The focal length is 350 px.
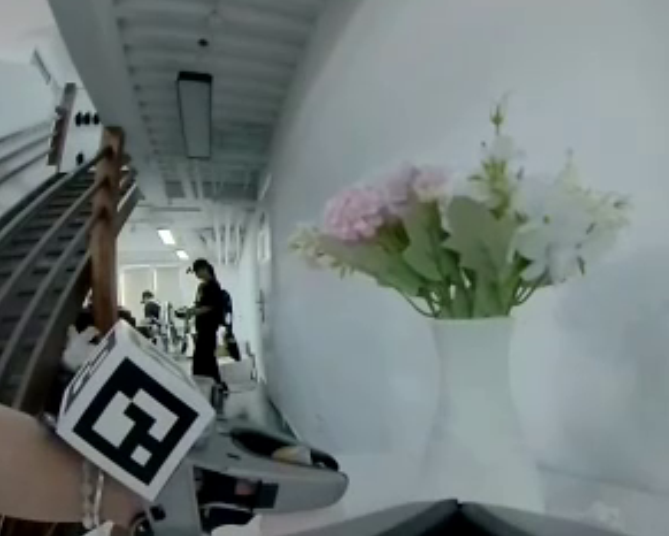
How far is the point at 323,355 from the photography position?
1540mm

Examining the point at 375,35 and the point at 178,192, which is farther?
the point at 178,192

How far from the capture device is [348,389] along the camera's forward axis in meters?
1.209

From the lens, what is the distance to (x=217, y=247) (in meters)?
5.694

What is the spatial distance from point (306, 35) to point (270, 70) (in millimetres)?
458

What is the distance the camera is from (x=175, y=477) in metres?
0.180

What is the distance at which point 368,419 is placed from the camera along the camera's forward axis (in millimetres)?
1029

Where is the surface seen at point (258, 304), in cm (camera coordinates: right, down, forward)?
(-85.1, 39.4, 400.9)

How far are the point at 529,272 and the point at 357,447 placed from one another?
3.807ft

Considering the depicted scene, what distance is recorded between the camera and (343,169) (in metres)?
1.241

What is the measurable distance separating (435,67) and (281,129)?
2.205 m

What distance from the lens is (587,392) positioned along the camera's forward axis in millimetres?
321

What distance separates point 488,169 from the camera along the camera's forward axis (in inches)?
6.31

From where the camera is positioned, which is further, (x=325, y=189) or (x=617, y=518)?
(x=325, y=189)

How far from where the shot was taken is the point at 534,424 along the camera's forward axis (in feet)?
1.309

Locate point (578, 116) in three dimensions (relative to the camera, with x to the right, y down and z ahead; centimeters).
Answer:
(28.8, -20.8, 35.6)

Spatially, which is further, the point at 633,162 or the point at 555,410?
the point at 555,410

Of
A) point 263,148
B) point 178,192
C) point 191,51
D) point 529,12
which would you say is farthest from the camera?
point 178,192

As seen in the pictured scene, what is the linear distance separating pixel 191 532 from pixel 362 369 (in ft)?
3.034

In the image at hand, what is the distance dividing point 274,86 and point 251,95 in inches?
9.43

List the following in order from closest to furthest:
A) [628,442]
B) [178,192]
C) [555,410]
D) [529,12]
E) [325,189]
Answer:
[628,442], [555,410], [529,12], [325,189], [178,192]

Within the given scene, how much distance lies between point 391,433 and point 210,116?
7.903ft

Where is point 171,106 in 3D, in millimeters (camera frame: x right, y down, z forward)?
(-1394, -1328, 2897)
